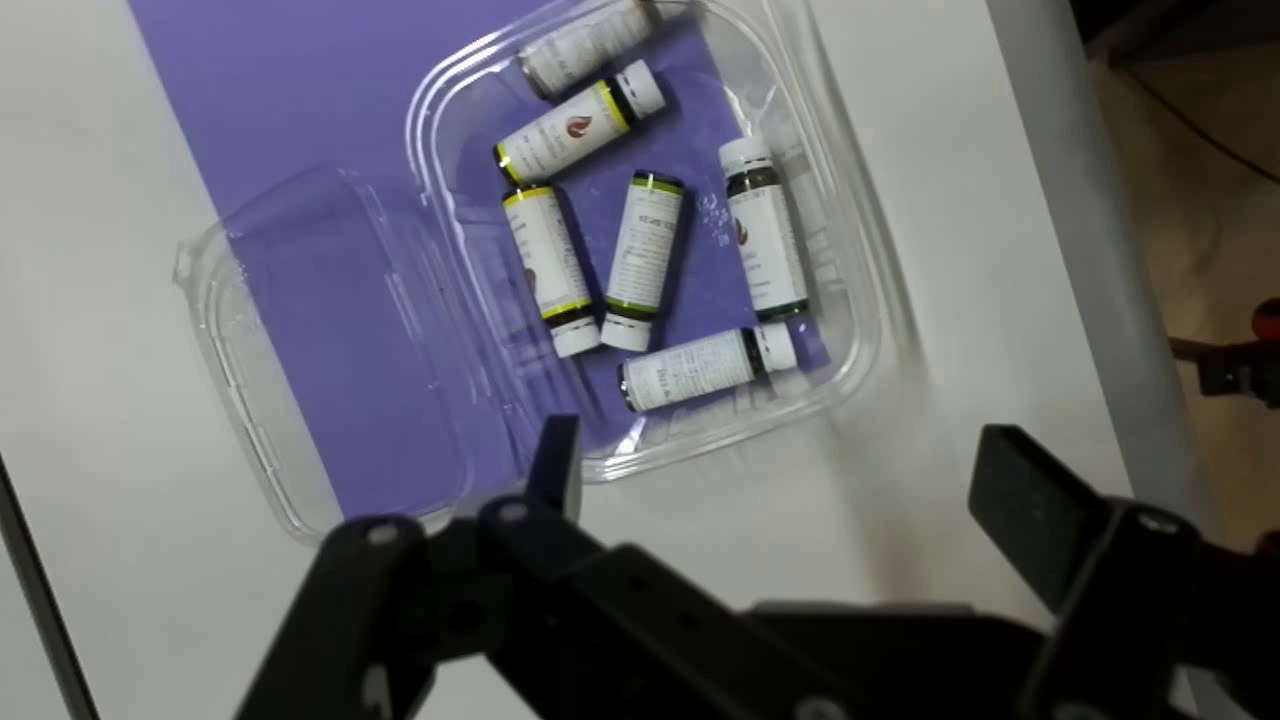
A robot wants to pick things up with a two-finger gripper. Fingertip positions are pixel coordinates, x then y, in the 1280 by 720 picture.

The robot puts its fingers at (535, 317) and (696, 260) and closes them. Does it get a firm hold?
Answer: Yes

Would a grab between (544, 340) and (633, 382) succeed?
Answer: No

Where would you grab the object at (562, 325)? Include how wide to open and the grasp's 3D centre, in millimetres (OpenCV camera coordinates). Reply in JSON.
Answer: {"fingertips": [[606, 214], [697, 262]], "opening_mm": 48, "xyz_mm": [3, -58, 339]}

